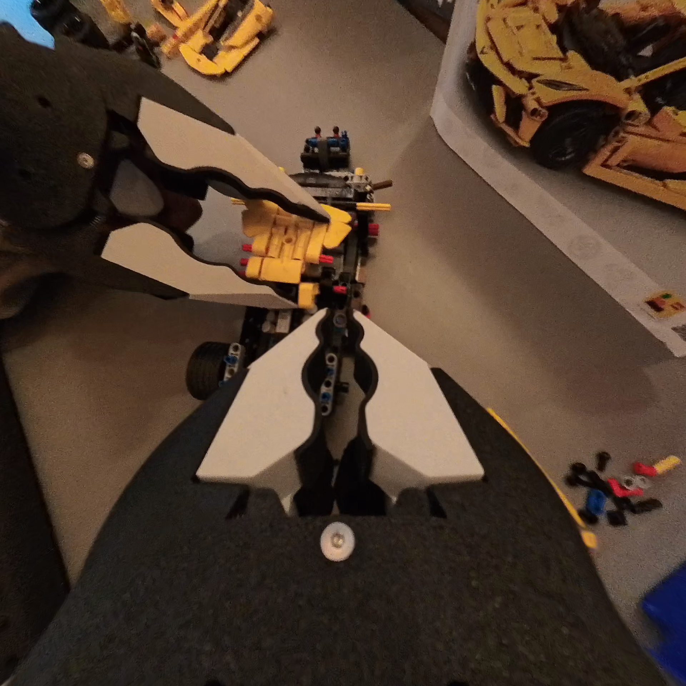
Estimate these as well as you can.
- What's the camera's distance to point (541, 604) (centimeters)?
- About 4.3 centimeters.
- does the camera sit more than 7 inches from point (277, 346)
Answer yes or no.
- No.
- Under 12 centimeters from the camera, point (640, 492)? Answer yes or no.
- No.
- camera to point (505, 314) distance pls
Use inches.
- About 8.5 inches.
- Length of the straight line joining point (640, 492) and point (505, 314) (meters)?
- About 0.136 meters.
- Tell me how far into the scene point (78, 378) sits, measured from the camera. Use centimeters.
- About 24.9 centimeters.
